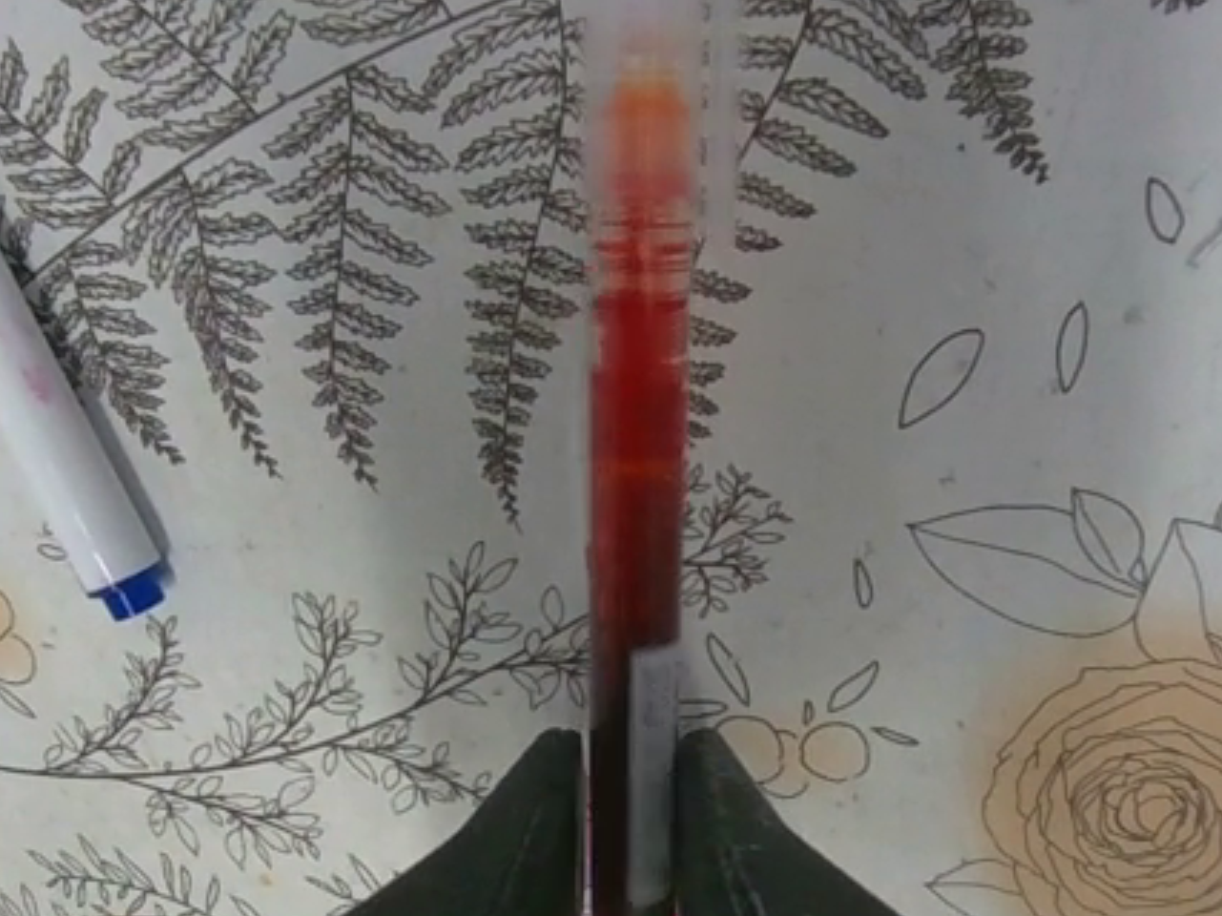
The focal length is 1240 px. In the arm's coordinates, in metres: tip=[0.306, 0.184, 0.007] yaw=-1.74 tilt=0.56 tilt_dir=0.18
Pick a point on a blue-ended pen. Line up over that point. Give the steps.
Blue-ended pen: at (118, 579)
Going straight down, the gripper lands at: (633, 743)
Error right in the image ≈ -0.061 m
Error up in the image ≈ 0.020 m
Image right, in the arm's axes = (cos(yaw), sin(yaw)) = (cos(-1.74), sin(-1.74)) = (-0.168, -0.986)
Image up, in the arm's axes = (-sin(yaw), cos(yaw)) = (0.986, -0.168)
Move = error right × image right + error up × image up = -0.061 × (-0.168, -0.986) + 0.020 × (0.986, -0.168) = (0.030, 0.057) m
Target = tip + move = (0.306, 0.184) + (0.030, 0.057) = (0.336, 0.241) m
Length of the move = √(0.030² + 0.057²) = 0.064 m
Lined up before the move (within 0.02 m)? 0.064 ≥ 0.02, so no
